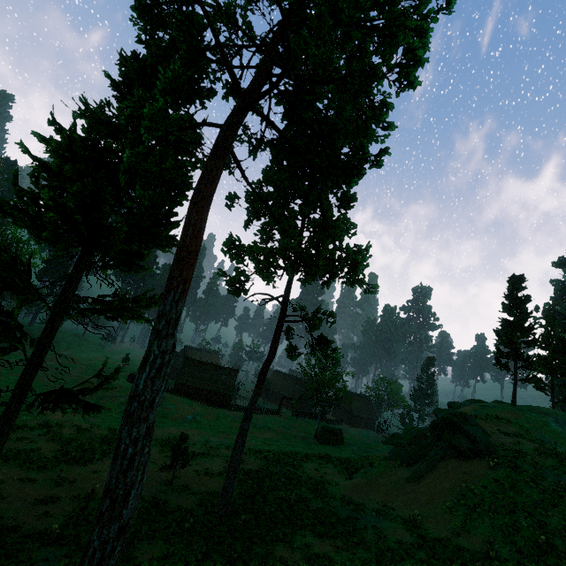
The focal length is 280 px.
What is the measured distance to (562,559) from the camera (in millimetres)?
13688

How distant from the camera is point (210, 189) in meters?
11.4

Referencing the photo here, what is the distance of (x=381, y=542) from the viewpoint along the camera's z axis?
51.6 feet

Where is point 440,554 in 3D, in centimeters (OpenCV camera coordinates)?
(813, 1400, 1457)

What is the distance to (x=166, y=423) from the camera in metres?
37.8

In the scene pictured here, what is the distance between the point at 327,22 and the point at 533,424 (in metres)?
38.9

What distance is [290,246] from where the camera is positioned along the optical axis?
53.4 ft

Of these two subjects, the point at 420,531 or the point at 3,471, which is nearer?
the point at 420,531

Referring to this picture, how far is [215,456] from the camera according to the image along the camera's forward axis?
29500mm

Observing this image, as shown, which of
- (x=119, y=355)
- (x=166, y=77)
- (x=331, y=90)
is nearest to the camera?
(x=166, y=77)

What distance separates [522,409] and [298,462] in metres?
26.1

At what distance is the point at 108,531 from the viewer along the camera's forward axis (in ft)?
24.8

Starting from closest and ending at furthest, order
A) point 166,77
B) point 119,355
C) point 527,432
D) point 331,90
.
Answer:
point 166,77 < point 331,90 < point 527,432 < point 119,355

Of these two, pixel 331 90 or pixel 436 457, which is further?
pixel 436 457

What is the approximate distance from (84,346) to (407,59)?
8808 centimetres

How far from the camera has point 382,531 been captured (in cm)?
1684

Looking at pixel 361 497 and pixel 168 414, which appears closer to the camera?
pixel 361 497

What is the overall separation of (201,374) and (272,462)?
36.7 m

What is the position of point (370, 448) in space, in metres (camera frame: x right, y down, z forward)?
(12.02, 22.89, 39.06)

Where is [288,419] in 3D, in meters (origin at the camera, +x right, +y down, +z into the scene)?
(1.17, 27.75, 57.47)

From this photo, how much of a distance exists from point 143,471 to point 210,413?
42386 millimetres

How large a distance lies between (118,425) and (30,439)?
8.71 metres

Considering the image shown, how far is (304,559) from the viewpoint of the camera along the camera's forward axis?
46.2 ft
